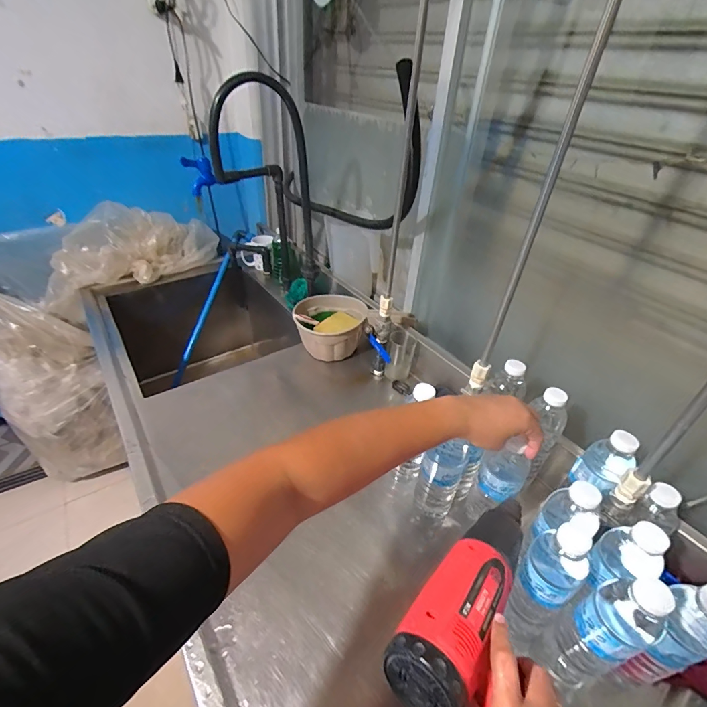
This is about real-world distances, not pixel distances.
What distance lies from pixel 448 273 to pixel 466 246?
0.069 metres

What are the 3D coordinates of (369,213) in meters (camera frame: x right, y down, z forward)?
(0.042, -0.376, 1.015)

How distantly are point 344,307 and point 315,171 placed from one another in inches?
19.39

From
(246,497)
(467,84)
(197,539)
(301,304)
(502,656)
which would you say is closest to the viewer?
(197,539)

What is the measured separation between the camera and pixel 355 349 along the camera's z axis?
3.108 ft

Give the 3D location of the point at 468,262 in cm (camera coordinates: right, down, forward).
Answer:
(26.1, -20.6, 85.1)

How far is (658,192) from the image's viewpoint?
2.108ft

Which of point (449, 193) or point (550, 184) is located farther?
point (449, 193)

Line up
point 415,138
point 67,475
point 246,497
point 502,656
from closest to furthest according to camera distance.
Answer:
1. point 246,497
2. point 502,656
3. point 415,138
4. point 67,475

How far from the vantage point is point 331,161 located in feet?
3.595

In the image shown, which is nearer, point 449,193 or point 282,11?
point 449,193

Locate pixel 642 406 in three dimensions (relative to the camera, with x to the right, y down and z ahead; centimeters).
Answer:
(52.9, 9.6, 68.9)

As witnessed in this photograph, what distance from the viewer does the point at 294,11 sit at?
1.010 meters

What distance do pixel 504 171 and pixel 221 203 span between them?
89.9 cm

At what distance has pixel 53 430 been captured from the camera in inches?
48.48

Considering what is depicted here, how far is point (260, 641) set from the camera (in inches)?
19.06

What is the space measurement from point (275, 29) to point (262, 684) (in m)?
1.429

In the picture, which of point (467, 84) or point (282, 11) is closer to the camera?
point (467, 84)

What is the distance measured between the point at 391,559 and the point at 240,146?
1.314 metres

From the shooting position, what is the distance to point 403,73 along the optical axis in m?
0.539

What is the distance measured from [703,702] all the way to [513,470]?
32.8cm

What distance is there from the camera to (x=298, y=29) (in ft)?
3.392

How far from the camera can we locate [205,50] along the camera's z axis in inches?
41.78
